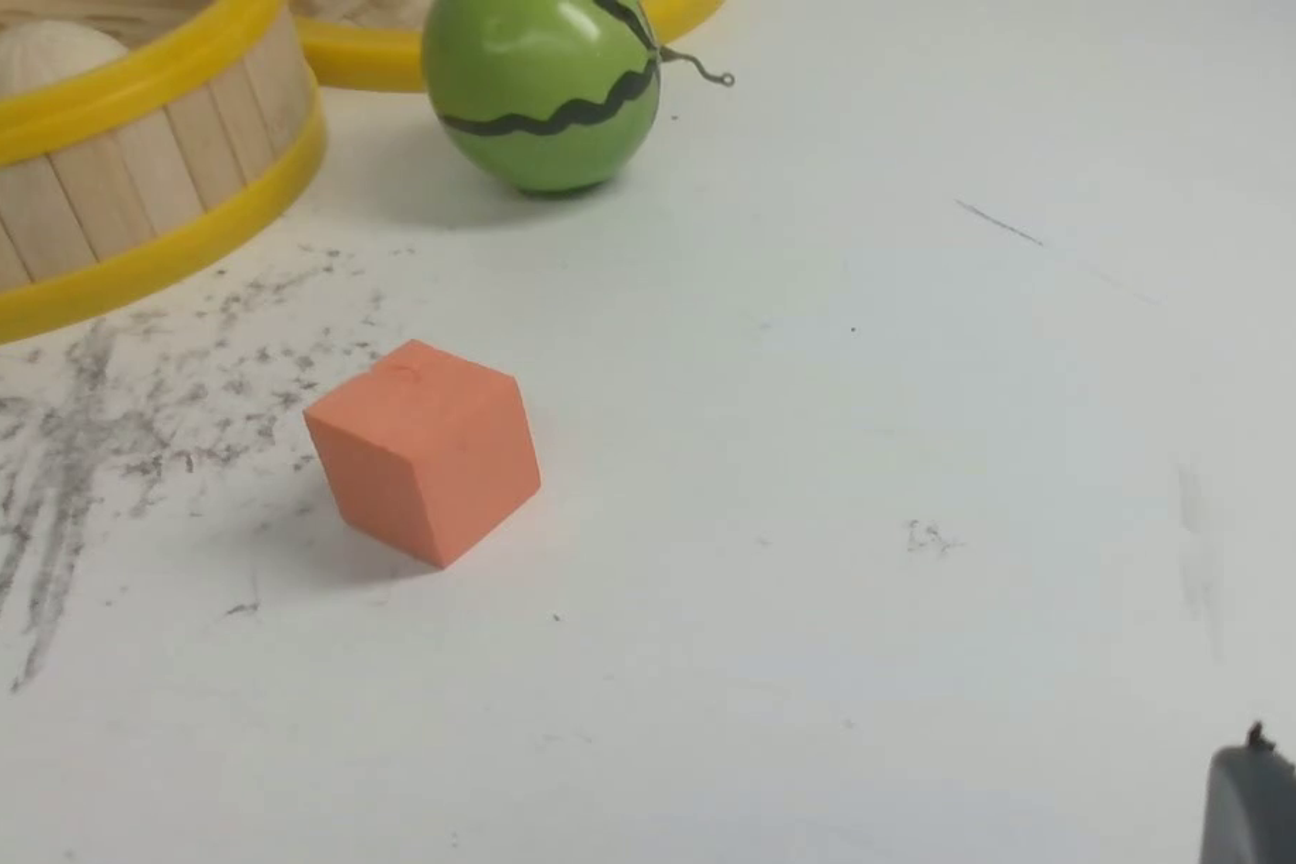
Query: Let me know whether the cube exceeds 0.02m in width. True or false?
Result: True
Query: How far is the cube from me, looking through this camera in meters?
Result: 0.291m
